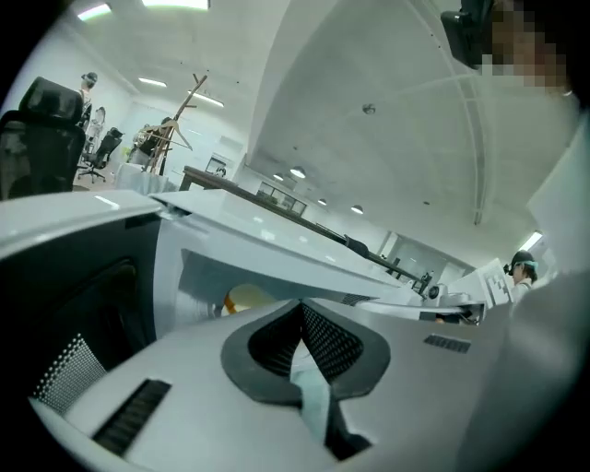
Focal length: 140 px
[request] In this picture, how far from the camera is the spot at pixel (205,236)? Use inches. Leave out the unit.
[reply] 4
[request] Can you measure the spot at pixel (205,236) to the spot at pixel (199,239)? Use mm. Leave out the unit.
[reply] 5
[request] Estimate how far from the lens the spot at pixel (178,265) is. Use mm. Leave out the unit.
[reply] 96
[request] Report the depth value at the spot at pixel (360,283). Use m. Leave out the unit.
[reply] 0.18
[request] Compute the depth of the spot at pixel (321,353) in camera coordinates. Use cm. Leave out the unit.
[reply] 8
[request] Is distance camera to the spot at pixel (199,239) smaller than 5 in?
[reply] yes
